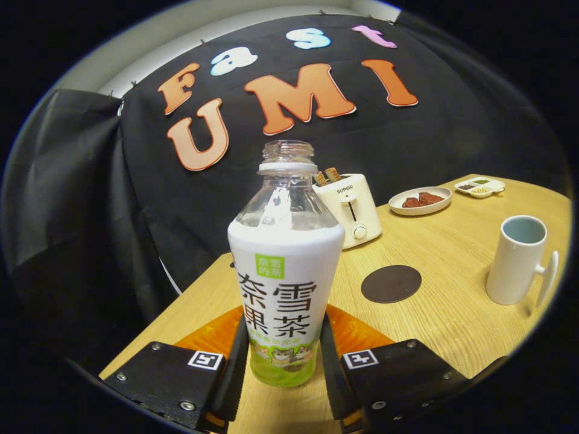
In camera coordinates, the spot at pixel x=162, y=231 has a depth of 77.0 centimetres.
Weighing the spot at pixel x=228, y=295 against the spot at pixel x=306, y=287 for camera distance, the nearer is the spot at pixel x=306, y=287.
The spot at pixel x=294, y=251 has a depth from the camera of 7.6 centimetres.
